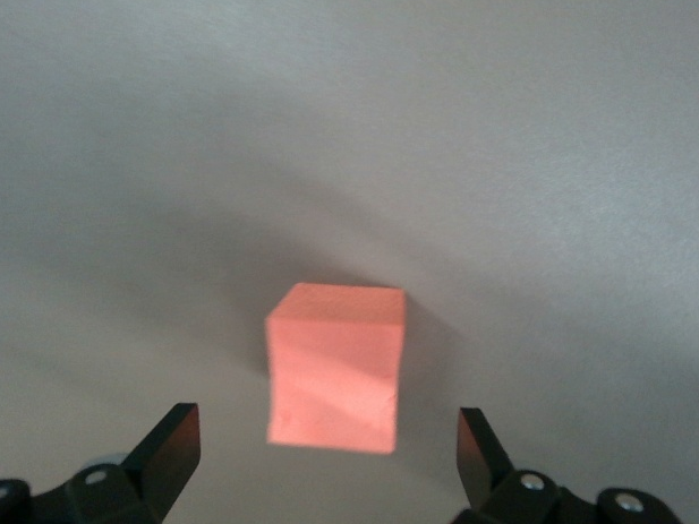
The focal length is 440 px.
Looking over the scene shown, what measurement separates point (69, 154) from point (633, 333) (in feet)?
1.052

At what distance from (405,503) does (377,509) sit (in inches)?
0.70

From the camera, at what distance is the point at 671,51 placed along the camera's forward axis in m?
0.196

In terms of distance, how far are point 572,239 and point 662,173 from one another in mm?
50

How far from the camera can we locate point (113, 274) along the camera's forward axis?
0.258 meters

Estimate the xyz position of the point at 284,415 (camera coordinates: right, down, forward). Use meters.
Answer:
(-0.029, 0.070, 0.200)

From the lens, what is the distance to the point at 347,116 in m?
0.221

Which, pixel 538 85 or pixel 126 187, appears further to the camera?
pixel 126 187

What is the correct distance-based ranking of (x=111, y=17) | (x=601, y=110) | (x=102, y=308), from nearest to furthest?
(x=601, y=110) < (x=111, y=17) < (x=102, y=308)

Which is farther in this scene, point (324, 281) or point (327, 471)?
point (327, 471)

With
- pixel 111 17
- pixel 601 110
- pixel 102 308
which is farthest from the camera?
pixel 102 308

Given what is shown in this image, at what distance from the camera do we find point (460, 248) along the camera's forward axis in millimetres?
228

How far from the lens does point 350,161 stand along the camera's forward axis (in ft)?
0.741

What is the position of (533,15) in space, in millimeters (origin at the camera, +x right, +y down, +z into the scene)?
(85, -114, 201)

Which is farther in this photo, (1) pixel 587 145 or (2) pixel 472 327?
(2) pixel 472 327

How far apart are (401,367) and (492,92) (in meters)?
0.151

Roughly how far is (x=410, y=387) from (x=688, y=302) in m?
0.150

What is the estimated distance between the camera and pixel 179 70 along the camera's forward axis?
0.227m

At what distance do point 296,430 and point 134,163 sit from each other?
16.6cm

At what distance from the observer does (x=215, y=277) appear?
25.0 cm

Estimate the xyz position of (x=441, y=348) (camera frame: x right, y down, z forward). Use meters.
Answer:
(0.051, 0.048, 0.242)

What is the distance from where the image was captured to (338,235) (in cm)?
23.6

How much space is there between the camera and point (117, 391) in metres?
0.275
